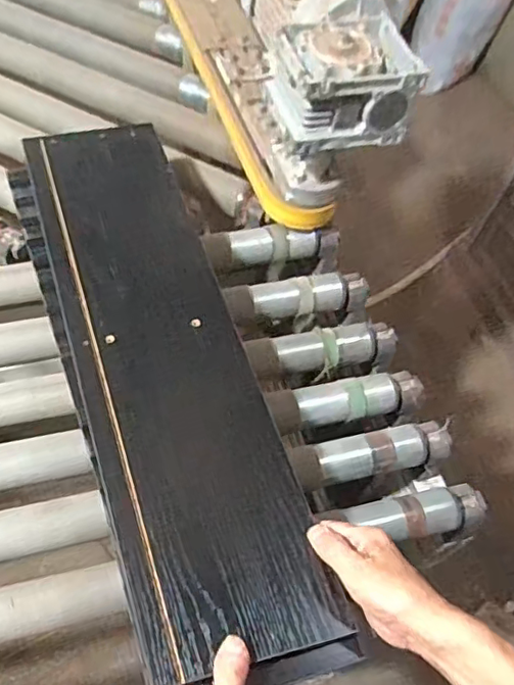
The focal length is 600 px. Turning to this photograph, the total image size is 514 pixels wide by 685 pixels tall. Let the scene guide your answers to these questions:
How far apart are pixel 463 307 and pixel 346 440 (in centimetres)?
150.3

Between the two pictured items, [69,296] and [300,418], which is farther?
[300,418]

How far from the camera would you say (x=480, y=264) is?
207.7 cm

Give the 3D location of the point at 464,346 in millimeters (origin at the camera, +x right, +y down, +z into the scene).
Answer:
(659, 32, 2052)

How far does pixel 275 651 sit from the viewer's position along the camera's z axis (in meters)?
0.46

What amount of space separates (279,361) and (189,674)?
41.3cm

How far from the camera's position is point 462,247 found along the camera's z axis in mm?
2098

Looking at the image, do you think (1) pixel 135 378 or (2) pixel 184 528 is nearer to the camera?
(2) pixel 184 528

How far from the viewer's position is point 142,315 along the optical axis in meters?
0.65

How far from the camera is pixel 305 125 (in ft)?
2.48

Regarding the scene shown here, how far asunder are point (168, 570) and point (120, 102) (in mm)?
829

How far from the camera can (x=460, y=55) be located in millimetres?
2637

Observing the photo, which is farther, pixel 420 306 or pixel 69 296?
pixel 420 306

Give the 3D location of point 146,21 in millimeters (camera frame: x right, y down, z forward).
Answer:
(-212, -579, 1205)

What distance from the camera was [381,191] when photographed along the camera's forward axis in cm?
243.7

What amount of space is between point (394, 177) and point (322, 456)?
6.386 ft

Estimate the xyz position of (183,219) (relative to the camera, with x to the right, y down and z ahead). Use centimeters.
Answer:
(-9.1, -14.1, 74.4)

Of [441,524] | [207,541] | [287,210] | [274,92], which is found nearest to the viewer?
[207,541]

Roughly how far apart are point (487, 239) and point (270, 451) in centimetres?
170.5

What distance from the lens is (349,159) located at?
2.42 meters

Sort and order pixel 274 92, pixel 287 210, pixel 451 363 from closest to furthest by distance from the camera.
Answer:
pixel 274 92
pixel 287 210
pixel 451 363

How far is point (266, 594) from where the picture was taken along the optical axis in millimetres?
485

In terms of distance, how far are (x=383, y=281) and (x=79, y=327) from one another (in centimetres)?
205.1
